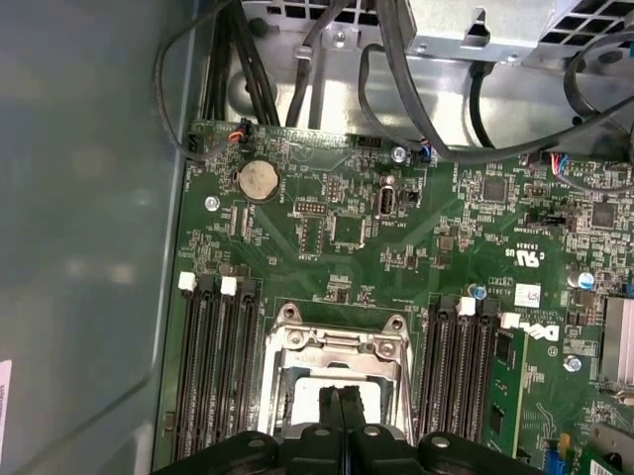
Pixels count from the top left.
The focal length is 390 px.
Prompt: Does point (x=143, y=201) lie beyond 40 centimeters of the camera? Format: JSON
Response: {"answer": false}

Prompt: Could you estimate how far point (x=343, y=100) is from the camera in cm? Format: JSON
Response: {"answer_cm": 22.1}

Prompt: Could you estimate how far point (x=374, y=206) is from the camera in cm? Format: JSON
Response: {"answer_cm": 20.5}

